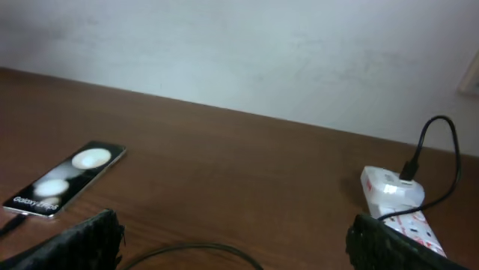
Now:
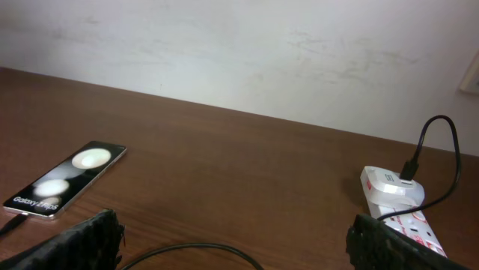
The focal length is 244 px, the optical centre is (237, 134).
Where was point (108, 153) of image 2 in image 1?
[108, 153]
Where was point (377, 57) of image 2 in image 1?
[377, 58]
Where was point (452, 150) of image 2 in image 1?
[452, 150]
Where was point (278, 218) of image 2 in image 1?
[278, 218]
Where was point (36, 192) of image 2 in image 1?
[36, 192]
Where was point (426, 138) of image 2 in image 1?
[425, 138]
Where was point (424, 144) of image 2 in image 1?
[424, 144]
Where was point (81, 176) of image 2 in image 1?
[80, 176]
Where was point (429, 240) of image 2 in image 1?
[429, 240]
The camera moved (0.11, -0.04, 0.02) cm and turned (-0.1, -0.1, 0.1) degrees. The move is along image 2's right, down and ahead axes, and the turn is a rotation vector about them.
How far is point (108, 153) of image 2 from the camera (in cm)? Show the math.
In image 1: (108, 153)
Lens distortion: small
With the camera's turn undone = (108, 153) rotated by (0.1, 0.1, -0.1) degrees = (109, 153)
Disparity in x = 109 − 108 = 1 px, too small to triangulate
Estimated depth ≈ 41.0 cm
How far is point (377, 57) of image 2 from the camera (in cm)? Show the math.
In image 1: (377, 58)
Lens distortion: small
With the camera's turn undone = (377, 58) rotated by (0.1, 0.1, -0.1) degrees = (378, 57)
Disparity in x = 378 − 377 = 1 px, too small to triangulate
Estimated depth ≈ 52.0 cm
